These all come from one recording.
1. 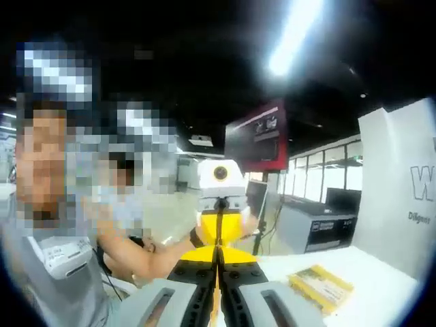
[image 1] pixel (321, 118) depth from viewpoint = 214 cm
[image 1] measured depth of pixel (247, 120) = 75 cm
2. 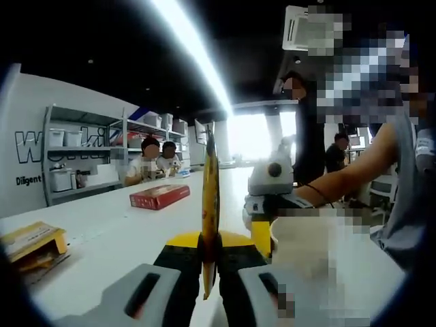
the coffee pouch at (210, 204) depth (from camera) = 10 cm
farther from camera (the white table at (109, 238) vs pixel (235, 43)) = pixel (235, 43)
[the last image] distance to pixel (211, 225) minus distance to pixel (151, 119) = -345 cm
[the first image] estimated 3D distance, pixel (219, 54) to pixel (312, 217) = 255 cm
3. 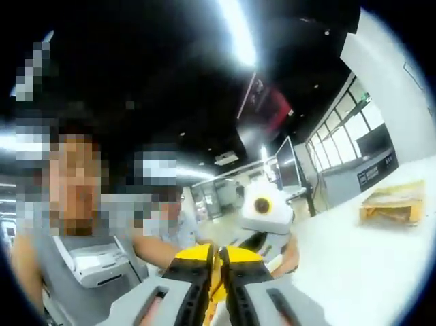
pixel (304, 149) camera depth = 456 cm
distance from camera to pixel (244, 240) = 17 cm
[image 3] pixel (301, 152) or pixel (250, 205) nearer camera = pixel (250, 205)
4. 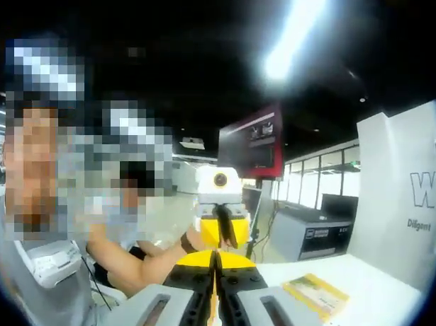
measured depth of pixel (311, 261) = 58 cm
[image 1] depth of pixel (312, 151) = 384 cm
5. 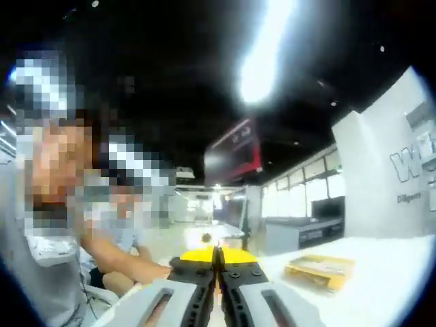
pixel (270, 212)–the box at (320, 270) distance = 529 cm
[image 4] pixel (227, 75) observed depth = 186 cm
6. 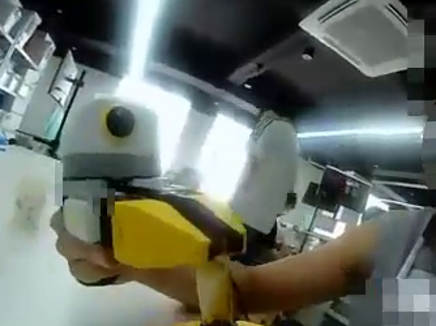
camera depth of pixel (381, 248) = 35 cm
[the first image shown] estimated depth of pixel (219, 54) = 135 cm
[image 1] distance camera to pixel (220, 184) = 24 cm
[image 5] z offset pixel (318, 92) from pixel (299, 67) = 29 cm
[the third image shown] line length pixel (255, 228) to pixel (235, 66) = 220 cm
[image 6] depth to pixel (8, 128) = 337 cm
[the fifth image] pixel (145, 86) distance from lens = 161 cm
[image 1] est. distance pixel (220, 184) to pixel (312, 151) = 477 cm
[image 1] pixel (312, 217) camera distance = 165 cm
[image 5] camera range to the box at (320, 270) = 27 cm
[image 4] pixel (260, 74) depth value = 174 cm
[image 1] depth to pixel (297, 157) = 467 cm
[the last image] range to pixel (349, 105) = 357 cm
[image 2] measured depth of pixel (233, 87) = 370 cm
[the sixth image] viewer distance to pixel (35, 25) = 281 cm
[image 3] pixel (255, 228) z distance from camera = 19 cm
